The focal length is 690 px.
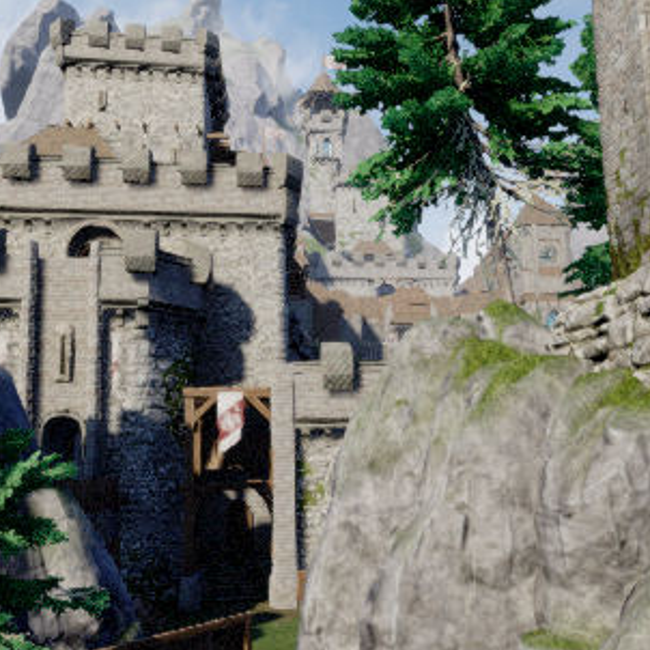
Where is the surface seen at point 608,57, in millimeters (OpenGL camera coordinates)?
(3508, 3266, -8405)

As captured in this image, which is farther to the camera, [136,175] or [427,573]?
[136,175]

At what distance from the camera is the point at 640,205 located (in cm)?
754

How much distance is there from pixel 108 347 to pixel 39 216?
969cm

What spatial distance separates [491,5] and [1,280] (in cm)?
2712

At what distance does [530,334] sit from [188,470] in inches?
920

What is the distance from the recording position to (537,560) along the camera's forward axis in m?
5.94

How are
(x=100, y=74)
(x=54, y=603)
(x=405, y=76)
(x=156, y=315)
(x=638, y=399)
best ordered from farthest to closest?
(x=100, y=74)
(x=156, y=315)
(x=405, y=76)
(x=54, y=603)
(x=638, y=399)

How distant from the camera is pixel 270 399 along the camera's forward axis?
1334 inches

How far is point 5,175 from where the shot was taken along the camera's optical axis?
38.8 meters

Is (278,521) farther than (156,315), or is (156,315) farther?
(156,315)

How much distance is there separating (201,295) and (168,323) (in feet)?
7.78

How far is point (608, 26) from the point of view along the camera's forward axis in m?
8.42

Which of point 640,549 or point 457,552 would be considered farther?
point 457,552

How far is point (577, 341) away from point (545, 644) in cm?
396

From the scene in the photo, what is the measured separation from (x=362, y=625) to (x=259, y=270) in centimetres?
3366

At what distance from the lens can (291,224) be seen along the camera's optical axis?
3986 centimetres

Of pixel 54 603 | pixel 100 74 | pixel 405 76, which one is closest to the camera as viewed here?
pixel 54 603

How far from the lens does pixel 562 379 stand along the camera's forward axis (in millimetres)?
7218

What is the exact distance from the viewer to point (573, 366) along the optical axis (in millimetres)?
7492

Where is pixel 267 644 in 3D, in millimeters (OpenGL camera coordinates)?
(-1891, -11102, -23359)

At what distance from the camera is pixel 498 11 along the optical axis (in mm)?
13785

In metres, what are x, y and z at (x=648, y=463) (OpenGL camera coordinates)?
(2.60, -1.11, -5.19)
